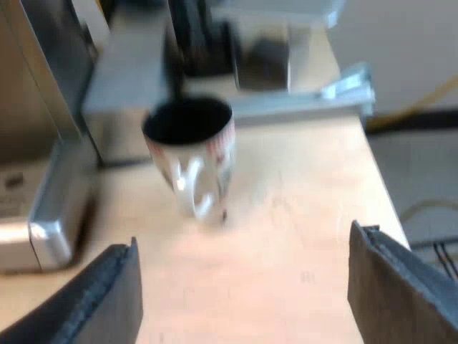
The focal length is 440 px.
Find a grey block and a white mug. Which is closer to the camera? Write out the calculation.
Grey block: pixel (129, 86), depth ~ 48.4 cm
White mug: pixel (194, 150), depth ~ 35.9 cm
Depths: 35.9 < 48.4
Closer: white mug
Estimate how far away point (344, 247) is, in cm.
39.0
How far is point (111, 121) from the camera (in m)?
0.47
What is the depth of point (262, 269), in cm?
38.2
